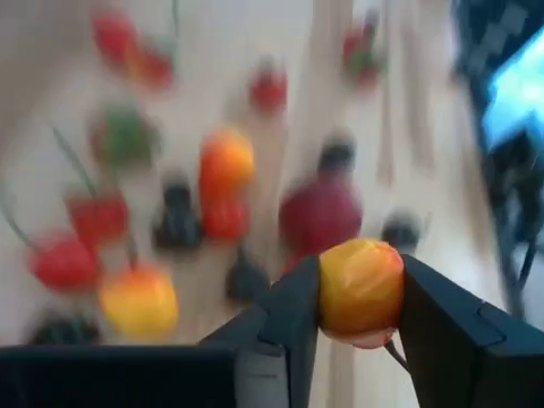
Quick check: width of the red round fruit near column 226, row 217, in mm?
The red round fruit near column 226, row 217: about 23 millimetres.
